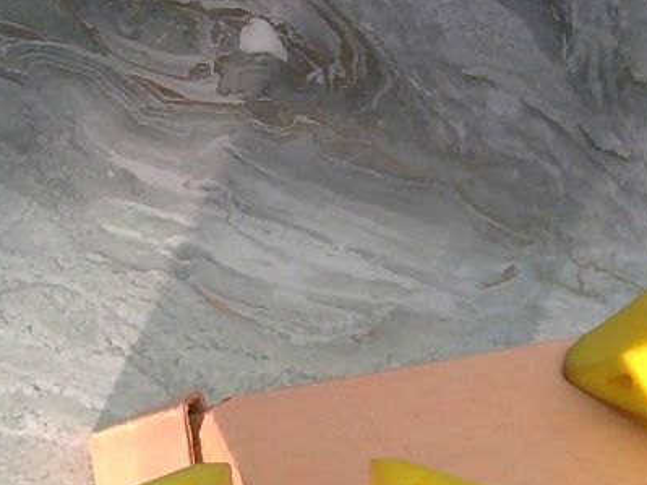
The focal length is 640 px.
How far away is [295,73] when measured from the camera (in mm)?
267

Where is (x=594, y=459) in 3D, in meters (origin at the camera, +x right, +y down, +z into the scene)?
(0.055, 0.044, 0.132)

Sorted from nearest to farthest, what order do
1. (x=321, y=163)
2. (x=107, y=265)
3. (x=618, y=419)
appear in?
(x=618, y=419) < (x=107, y=265) < (x=321, y=163)

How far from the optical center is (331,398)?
0.12 metres

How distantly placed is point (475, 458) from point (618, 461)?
0.116ft

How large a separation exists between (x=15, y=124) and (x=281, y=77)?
106 mm

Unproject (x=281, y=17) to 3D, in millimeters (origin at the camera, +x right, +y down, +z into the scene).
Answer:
(-18, -96, 271)

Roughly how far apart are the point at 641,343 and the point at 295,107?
6.70 inches

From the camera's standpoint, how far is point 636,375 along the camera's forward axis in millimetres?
130

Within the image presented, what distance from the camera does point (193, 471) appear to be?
0.08 metres

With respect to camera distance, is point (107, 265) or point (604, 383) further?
point (107, 265)

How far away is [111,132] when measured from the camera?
22.0 centimetres

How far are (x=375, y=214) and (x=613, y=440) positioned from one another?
14.7 centimetres

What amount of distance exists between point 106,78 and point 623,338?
183mm

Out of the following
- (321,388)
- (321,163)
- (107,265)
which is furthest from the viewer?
(321,163)

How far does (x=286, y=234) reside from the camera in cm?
24.4

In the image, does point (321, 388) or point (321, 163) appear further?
point (321, 163)

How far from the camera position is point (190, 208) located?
22.7 cm

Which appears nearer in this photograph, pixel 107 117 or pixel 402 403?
pixel 402 403

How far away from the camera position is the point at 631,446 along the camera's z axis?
138 millimetres

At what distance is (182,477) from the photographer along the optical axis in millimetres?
81

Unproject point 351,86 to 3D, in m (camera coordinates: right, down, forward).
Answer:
(0.012, -0.068, 0.280)

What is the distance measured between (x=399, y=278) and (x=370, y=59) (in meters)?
0.10
